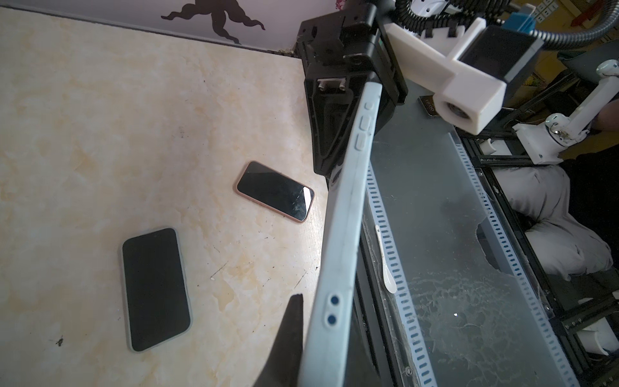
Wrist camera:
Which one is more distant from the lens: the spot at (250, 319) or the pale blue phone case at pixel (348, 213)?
the spot at (250, 319)
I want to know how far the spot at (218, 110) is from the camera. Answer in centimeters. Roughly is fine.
around 48 cm
